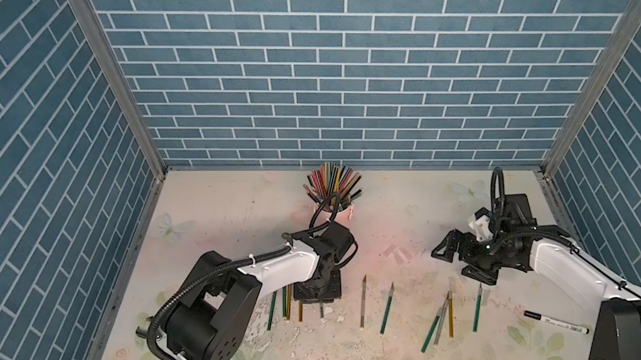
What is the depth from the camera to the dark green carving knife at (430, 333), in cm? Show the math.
Edge pixels: (422, 352), (437, 314)
Actual size ≈ 9.1 cm
Apparent size = √((437 − 422)² + (352 − 314)²) = 41 px
Focal length ≈ 410 px
Distance from the camera = focal length × actual size ÷ apparent size = 410 × 9.1 ÷ 41 = 91.0 cm
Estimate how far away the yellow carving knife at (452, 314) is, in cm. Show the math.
Edge pixels: (450, 291), (455, 336)
Actual size ≈ 10.4 cm
Apparent size = √((455 − 450)² + (336 − 291)²) = 45 px
Distance from the camera = focal length × actual size ÷ apparent size = 410 × 10.4 ÷ 45 = 94.8 cm
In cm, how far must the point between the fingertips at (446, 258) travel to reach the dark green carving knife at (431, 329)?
16.2
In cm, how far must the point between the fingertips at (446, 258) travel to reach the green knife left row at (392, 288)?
15.2
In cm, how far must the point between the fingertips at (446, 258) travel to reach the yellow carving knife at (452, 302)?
11.5
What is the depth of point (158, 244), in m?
1.07
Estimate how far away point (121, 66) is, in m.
1.01
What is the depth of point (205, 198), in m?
1.18
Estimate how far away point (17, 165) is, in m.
0.72
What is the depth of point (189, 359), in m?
0.54
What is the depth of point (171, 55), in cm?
98.9
